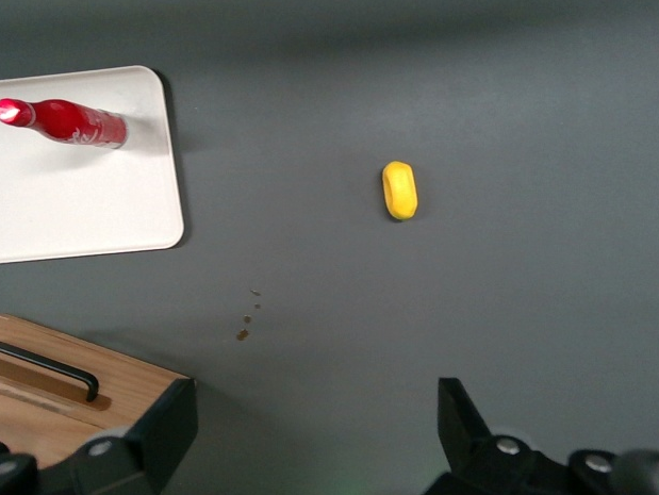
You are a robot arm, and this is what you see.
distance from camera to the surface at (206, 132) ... 60 cm
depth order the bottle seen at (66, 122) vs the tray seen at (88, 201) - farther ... the tray
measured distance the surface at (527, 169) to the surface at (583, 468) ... 58 cm
